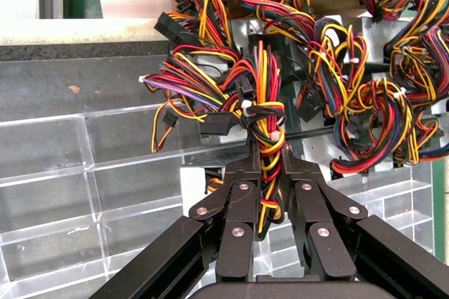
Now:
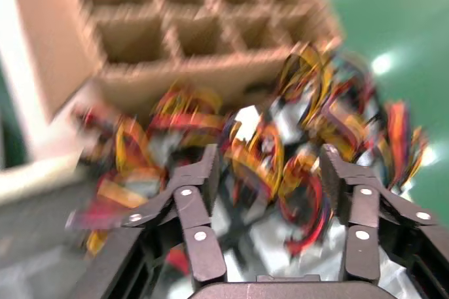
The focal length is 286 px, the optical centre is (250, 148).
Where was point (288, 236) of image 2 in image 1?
[338, 156]
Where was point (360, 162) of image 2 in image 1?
[434, 107]
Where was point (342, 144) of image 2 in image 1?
[431, 80]
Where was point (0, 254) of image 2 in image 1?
[73, 93]
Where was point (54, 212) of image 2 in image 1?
[122, 69]
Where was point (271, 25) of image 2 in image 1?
out of view
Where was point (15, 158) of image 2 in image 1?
[78, 12]
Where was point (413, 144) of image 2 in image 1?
out of view
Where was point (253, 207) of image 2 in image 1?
[314, 117]
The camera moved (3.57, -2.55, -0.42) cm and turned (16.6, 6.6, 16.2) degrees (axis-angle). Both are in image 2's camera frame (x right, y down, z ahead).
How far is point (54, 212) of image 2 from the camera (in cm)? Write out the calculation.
In image 1: (122, 69)
Lens distortion: small
Without the rotation = (122, 69) rotated by (-16.6, -6.6, -16.2) degrees = (77, 195)
Shift in x = 77 - 54 = 23 px
Pixels from centre = 77 - 250 = -173 px
Depth = (focal length · move right - pixels from centre · move ahead) / shift = (286 · 3.57 - (-173) · (-0.42)) / 23 = (1021.02 - 72.66) / 23 = 948.36 / 23 = 41.2 cm
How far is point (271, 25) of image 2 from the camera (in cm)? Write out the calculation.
In image 1: out of view, so can't triangulate
Estimated depth ≈ 48.2 cm
